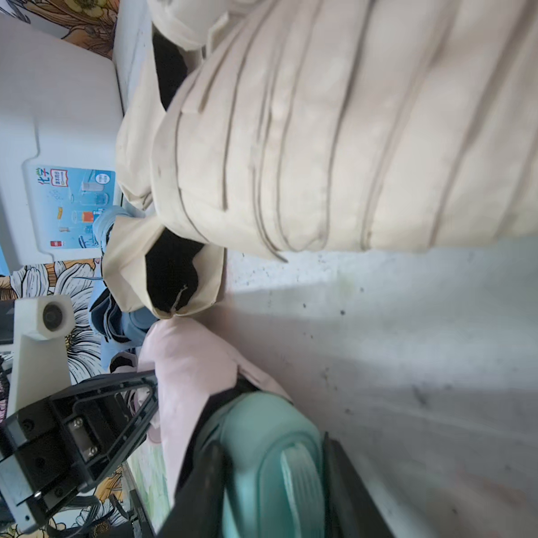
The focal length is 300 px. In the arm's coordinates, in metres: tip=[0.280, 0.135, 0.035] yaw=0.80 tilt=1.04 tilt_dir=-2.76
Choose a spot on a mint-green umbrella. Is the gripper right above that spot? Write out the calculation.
Mint-green umbrella: pixel (271, 442)
Going straight down, the gripper lands at: (344, 424)
Offset right in the image ≈ 0.012 m (measured in the arm's xy plane; from this camera angle, the point appears left of the landing spot)
Offset up in the image ≈ 0.013 m (measured in the arm's xy plane; from this camera angle, the point appears below the landing spot)
Image right, in the arm's axes = (cos(yaw), sin(yaw)) = (cos(0.80), sin(0.80)) = (0.697, 0.717)
Image up, in the arm's axes = (-sin(yaw), cos(yaw)) = (-0.717, 0.697)
Move = offset right × image right + offset up × image up = 0.012 × (0.697, 0.717) + 0.013 × (-0.717, 0.697) = (-0.001, 0.018) m
New position = tip + move = (0.280, 0.135) + (-0.001, 0.018) = (0.279, 0.153) m
Distance to move = √((-0.001)² + 0.018²) = 0.018 m
Lined up (within 0.02 m)? 0.018 < 0.02, so yes
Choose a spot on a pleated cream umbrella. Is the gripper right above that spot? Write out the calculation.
Pleated cream umbrella: pixel (341, 140)
Going straight down, the gripper lands at: (344, 424)
Offset right in the image ≈ 0.030 m
Offset up in the image ≈ 0.079 m
Image right, in the arm's axes = (cos(yaw), sin(yaw)) = (cos(0.80), sin(0.80)) = (0.697, 0.717)
Image up, in the arm's axes = (-sin(yaw), cos(yaw)) = (-0.717, 0.697)
Move = offset right × image right + offset up × image up = 0.030 × (0.697, 0.717) + 0.079 × (-0.717, 0.697) = (-0.036, 0.077) m
New position = tip + move = (0.280, 0.135) + (-0.036, 0.077) = (0.244, 0.212) m
Distance to move = √((-0.036)² + 0.077²) = 0.085 m
Lined up (within 0.02 m)? 0.085 ≥ 0.02, so no
